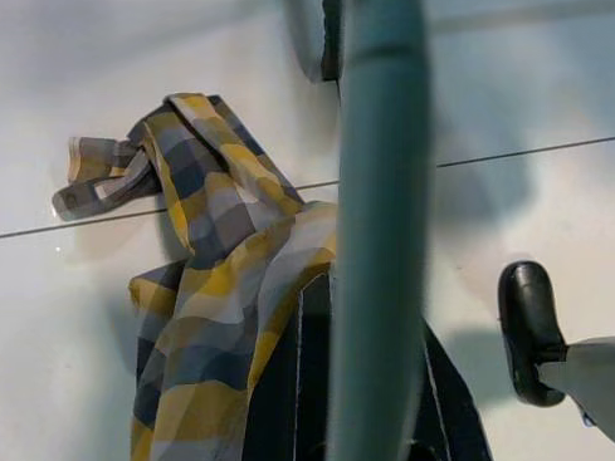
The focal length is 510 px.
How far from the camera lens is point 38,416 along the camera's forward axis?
68.3 cm

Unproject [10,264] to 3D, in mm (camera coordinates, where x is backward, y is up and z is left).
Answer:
(-676, -45, 389)

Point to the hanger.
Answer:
(374, 240)

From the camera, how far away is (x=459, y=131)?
2.220 feet

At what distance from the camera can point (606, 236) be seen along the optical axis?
686 millimetres

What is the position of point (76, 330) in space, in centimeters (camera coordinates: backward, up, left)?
(-68.1, -13.3, 30.5)

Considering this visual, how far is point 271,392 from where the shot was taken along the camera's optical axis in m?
0.073

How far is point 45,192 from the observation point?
67.5 cm

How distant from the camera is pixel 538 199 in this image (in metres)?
0.682

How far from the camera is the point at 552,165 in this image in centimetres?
68.2

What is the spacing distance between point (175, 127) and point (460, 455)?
556 mm

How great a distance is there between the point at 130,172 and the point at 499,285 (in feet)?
1.647

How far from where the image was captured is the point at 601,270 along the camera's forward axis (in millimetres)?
686

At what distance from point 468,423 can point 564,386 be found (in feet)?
1.767

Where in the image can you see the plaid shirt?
(196, 303)

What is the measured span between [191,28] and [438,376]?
68.2cm
